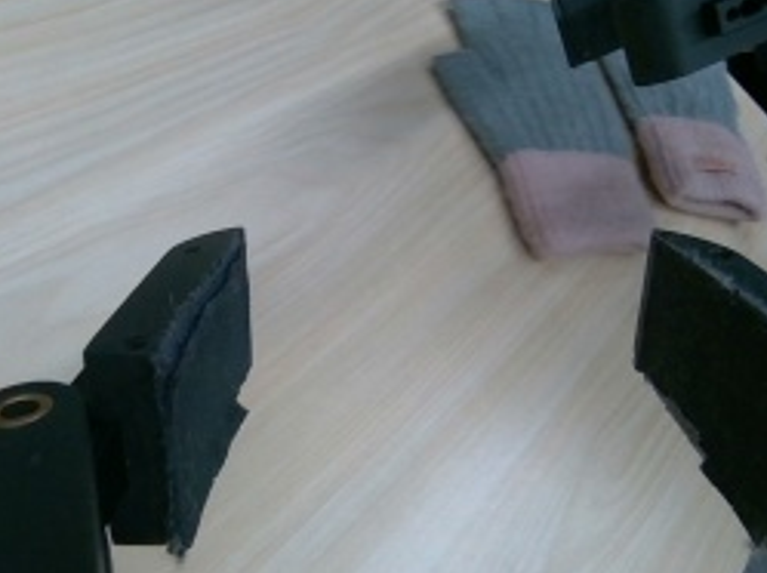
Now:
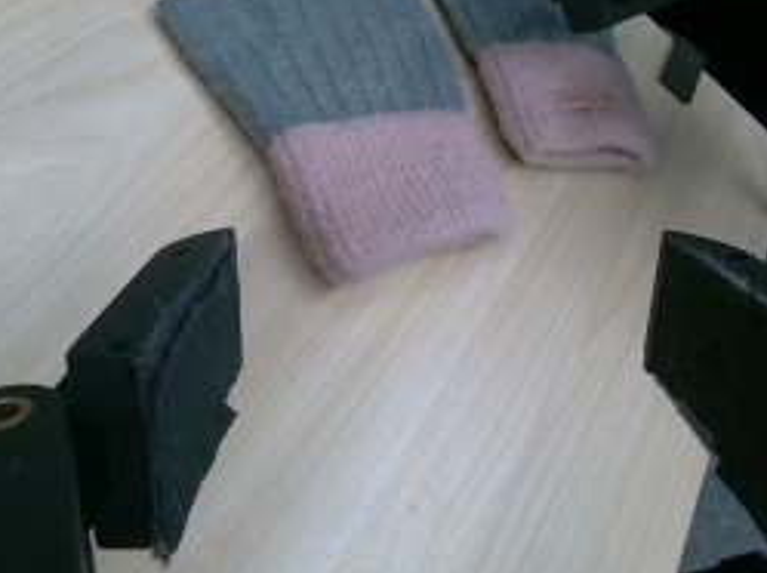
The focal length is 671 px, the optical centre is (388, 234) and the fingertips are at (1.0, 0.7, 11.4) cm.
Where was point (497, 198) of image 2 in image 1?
[651, 221]
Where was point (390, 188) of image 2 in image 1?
[582, 200]
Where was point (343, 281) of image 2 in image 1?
[549, 255]
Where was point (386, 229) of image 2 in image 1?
[580, 226]
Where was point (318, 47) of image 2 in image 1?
[534, 100]
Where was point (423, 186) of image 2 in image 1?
[603, 202]
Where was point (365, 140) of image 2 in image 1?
[565, 166]
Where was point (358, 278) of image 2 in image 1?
[560, 255]
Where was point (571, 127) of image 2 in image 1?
[704, 182]
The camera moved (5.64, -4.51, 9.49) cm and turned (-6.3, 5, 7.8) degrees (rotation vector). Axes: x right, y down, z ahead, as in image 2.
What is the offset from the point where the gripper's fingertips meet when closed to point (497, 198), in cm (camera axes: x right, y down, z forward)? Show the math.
Match in image 1: (651, 221)
Lens distortion: small
Without the rotation = (651, 221) rotated by (6.3, -5, -7.8) degrees = (579, 117)
Shift in x = 579 - 497 = 82 px
Pixels from centre = 579 - 388 = 191 px
Depth = (focal length * move right - pixels from centre * move ahead) / shift = (671 * 5.64 - 191 * 9.49) / 82 = (3784.44 - 1812.59) / 82 = 1971.85 / 82 = 24.0 cm
Right of the camera = (x - centre x) * depth / focal length = (497 - 388) * 24.0 / 671 = 3.9 cm
Down from the camera = (y - centre y) * depth / focal length = (198 - 234) * 24.0 / 671 = -1.3 cm
Offset = (right, down, depth) - fingertips = (3.9, -1.3, 24.0) - (1.0, 0.7, 11.4) = (2.9, -2.0, 12.6) cm
Is that point where the fingertips would close? no
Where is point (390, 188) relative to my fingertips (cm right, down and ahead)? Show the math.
Match in image 1: (582, 200)
Lens distortion: small
Without the rotation = (582, 200) rotated by (6.3, -5, -7.8) degrees = (511, 105)
Shift in x = 511 - 390 = 121 px
Pixels from centre = 511 - 388 = 123 px
Depth = (focal length * move right - pixels from centre * move ahead) / shift = (671 * 5.64 - 123 * 9.49) / 121 = (3784.44 - 1167.27) / 121 = 2617.17 / 121 = 21.6 cm
Right of the camera = (x - centre x) * depth / focal length = (390 - 388) * 21.6 / 671 = 0.1 cm
Down from the camera = (y - centre y) * depth / focal length = (188 - 234) * 21.6 / 671 = -1.5 cm
Offset = (right, down, depth) - fingertips = (0.1, -1.5, 21.6) - (1.0, 0.7, 11.4) = (-0.9, -2.2, 10.2) cm
Is that point where the fingertips would close? no
